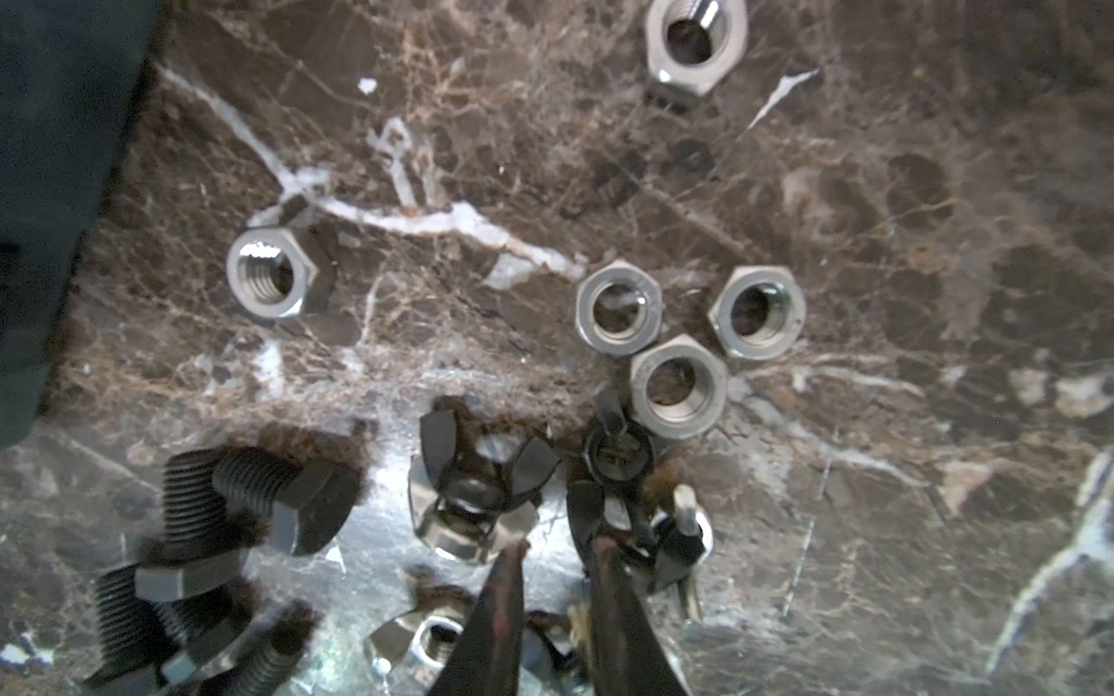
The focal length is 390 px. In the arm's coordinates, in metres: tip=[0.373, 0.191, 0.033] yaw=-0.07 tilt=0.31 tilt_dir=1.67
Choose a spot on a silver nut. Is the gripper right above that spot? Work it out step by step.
Silver nut: at (763, 286)
Going straight down, the gripper lands at: (561, 514)
Gap right in the picture ≈ 0.049 m
Gap up in the picture ≈ 0.064 m
Picture right, in the arm's axes = (cos(yaw), sin(yaw)) = (cos(-0.07), sin(-0.07)) = (0.998, -0.070)
Picture up, in the arm's axes = (-sin(yaw), cos(yaw)) = (0.070, 0.998)
Move = gap right × picture right + gap up × picture up = 0.049 × (0.998, -0.070) + 0.064 × (0.070, 0.998) = (0.053, 0.060) m
New position = tip + move = (0.373, 0.191) + (0.053, 0.060) = (0.426, 0.251) m
Length of the move = √(0.053² + 0.060²) = 0.080 m
Lined up (within 0.02 m)? 0.080 ≥ 0.02, so no
